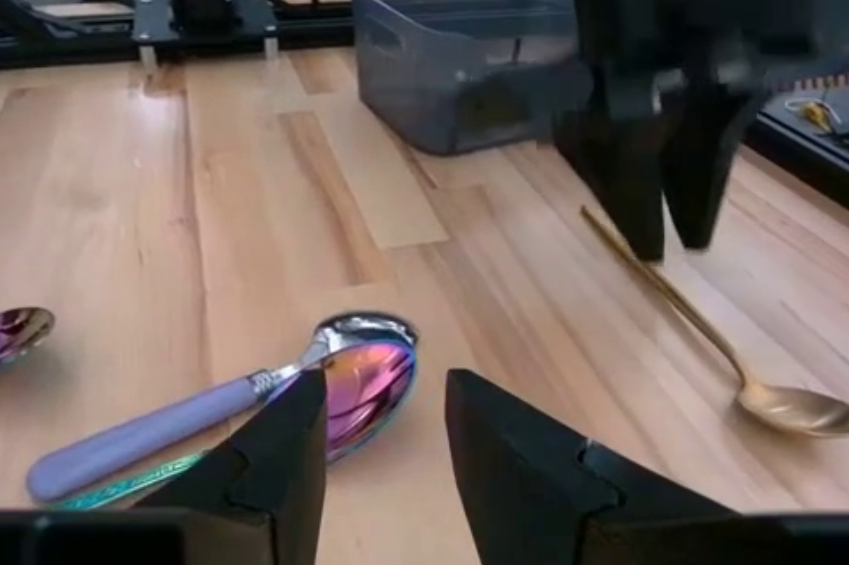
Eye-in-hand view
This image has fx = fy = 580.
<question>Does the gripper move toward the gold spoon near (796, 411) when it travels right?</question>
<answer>yep</answer>
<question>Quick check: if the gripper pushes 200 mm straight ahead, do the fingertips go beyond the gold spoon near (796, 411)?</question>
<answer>yep</answer>
